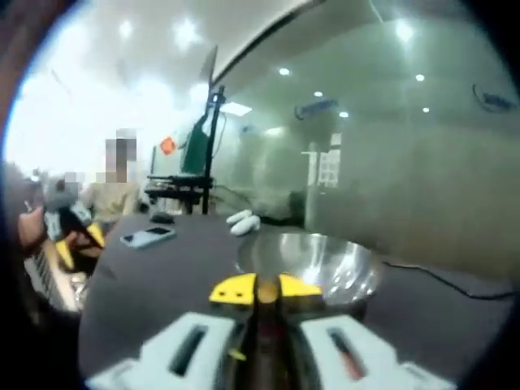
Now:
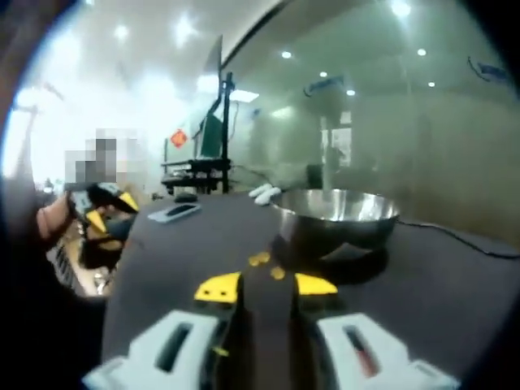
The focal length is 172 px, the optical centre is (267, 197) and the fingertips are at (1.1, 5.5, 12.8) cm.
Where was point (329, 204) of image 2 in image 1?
[305, 253]
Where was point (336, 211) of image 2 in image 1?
[313, 260]
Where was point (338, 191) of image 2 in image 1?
[317, 237]
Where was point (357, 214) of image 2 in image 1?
[334, 268]
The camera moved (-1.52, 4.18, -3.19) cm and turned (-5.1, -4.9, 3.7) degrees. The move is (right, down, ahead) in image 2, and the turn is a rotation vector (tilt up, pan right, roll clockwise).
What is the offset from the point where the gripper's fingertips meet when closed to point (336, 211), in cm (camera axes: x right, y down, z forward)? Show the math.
Same point in image 1: (313, 260)
Lens distortion: too large to triangulate
Depth ≈ 29.4 cm
Right of the camera ≈ 12.7 cm
Down from the camera ≈ 2.6 cm
Offset = (right, down, depth) - fingertips = (12.7, 2.6, 29.4) - (1.1, 5.5, 12.8) = (11.6, -2.9, 16.6) cm
Is that point where the fingertips would close? no
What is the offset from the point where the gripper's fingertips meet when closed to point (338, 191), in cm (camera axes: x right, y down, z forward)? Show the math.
Same point in image 1: (317, 237)
Lens distortion: too large to triangulate
Depth ≈ 31.4 cm
Right of the camera ≈ 13.9 cm
Down from the camera ≈ -1.2 cm
Offset = (right, down, depth) - fingertips = (13.9, -1.2, 31.4) - (1.1, 5.5, 12.8) = (12.8, -6.7, 18.6) cm
Is that point where the fingertips would close? no
